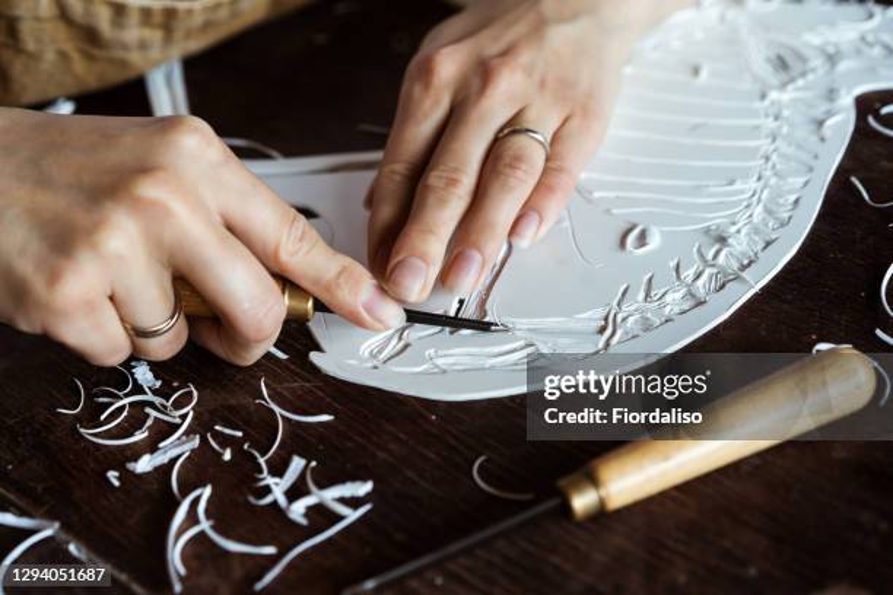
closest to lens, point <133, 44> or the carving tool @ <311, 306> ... The carving tool @ <311, 306>.
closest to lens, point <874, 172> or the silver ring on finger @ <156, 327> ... The silver ring on finger @ <156, 327>.
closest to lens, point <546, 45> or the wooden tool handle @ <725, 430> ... The wooden tool handle @ <725, 430>.
